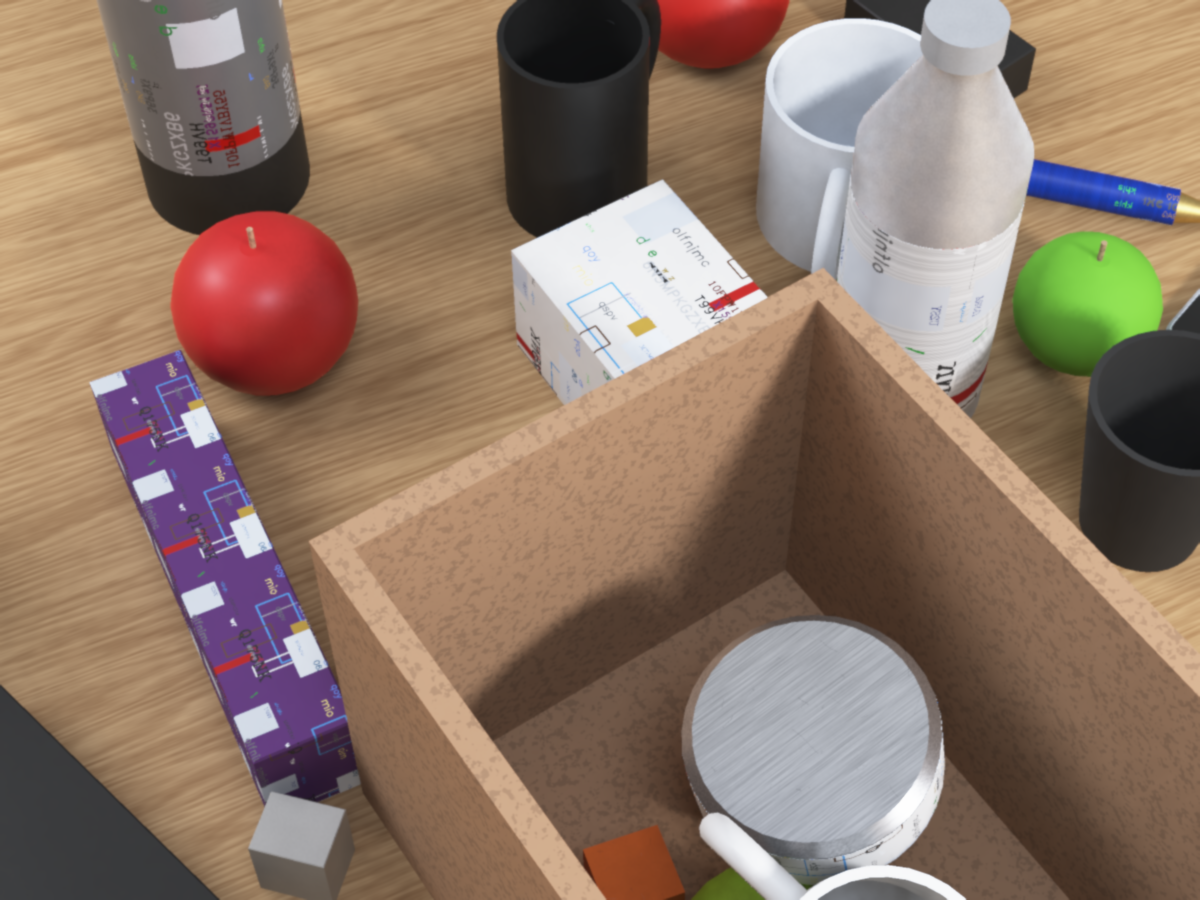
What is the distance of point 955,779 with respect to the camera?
2.563 ft

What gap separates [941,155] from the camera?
75.1cm

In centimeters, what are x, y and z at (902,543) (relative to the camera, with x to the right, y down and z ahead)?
(10.6, 3.3, 73.4)

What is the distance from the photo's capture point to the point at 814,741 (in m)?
0.675

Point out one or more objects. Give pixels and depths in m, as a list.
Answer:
- mug (574, 124): 0.882 m
- block (302, 848): 0.733 m

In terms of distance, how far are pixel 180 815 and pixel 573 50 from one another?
1.243 ft

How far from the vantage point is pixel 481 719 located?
774 mm

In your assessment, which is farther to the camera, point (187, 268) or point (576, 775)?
point (187, 268)

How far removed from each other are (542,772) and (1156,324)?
0.320 m

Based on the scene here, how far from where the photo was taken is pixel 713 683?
2.268 feet

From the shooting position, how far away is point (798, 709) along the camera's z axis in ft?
2.236

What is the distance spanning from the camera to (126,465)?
815 mm

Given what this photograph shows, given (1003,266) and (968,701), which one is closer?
(968,701)

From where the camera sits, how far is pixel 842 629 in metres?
0.693

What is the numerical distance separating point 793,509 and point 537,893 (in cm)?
24.7

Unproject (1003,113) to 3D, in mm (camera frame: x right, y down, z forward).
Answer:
(145, -121, 751)

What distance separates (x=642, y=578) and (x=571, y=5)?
0.280 metres

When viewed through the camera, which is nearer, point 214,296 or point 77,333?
point 214,296
